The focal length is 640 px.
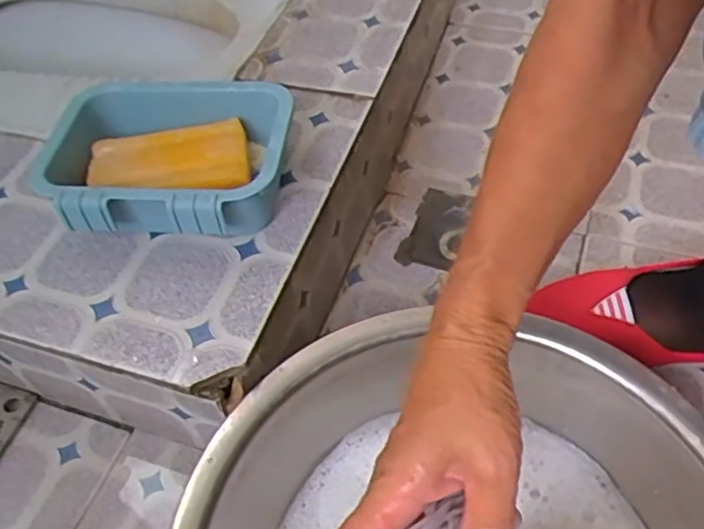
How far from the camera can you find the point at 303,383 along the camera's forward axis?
42.2 centimetres

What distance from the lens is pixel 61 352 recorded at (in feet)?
1.40

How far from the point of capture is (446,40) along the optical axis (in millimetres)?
787

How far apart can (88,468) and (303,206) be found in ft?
0.84

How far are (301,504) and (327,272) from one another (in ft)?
0.60

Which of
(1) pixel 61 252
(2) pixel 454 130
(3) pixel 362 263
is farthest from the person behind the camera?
(2) pixel 454 130

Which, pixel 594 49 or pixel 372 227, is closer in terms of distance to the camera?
pixel 594 49

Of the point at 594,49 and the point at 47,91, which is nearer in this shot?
the point at 594,49

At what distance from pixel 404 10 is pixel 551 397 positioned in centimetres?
40.2

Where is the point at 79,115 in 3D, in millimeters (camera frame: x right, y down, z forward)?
(-212, -116, 500)

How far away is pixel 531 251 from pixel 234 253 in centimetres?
22.2

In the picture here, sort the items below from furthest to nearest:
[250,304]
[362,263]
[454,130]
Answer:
[454,130], [362,263], [250,304]

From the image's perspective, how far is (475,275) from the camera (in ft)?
1.08

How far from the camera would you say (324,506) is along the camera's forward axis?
1.443 feet

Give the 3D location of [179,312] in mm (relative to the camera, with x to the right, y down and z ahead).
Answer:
(-117, 32, 437)

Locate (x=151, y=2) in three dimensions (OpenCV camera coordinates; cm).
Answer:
(-24.6, -32.3, 79.3)

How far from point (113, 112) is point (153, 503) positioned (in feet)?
0.99

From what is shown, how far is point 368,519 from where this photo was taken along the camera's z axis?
0.30m

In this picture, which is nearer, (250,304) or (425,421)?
(425,421)

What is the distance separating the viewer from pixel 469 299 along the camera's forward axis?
0.32 meters

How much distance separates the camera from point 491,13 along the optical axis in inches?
31.94

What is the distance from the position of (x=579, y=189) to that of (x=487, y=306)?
0.280 feet

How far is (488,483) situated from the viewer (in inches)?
11.39
